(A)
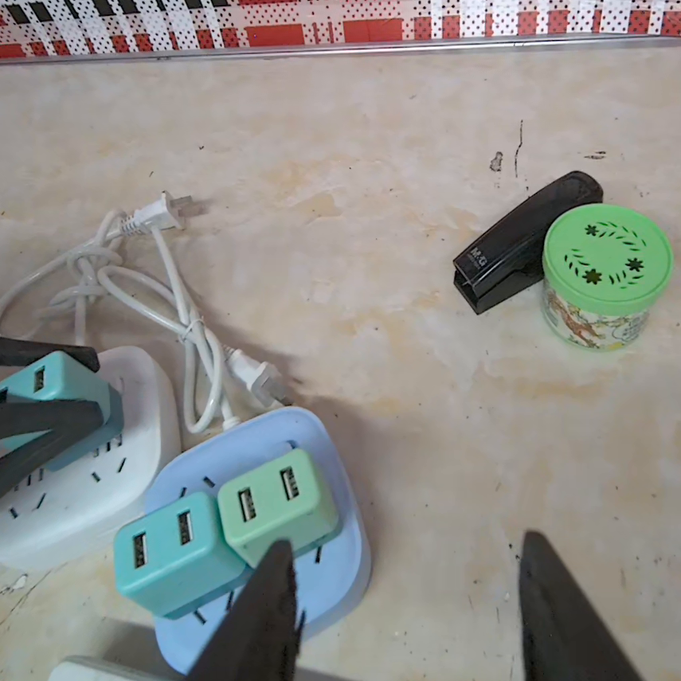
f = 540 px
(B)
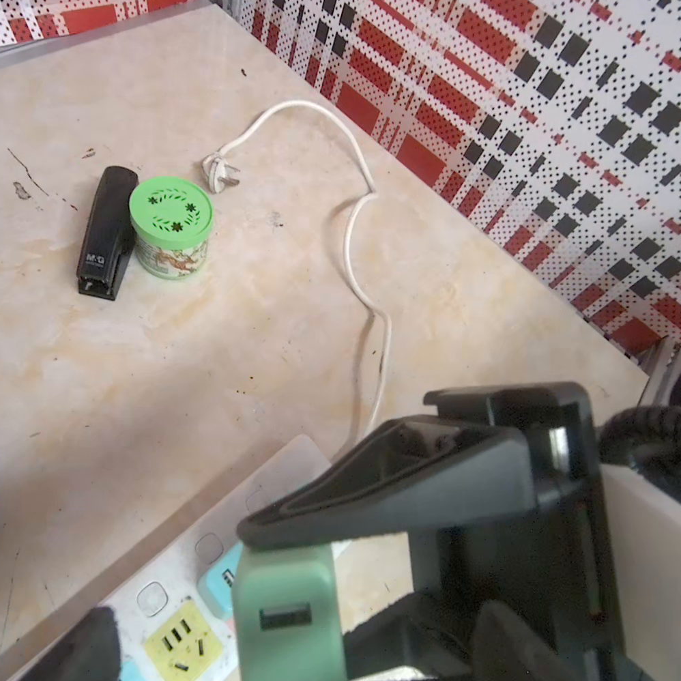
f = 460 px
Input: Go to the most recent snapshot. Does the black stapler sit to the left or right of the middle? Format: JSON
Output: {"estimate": "left"}
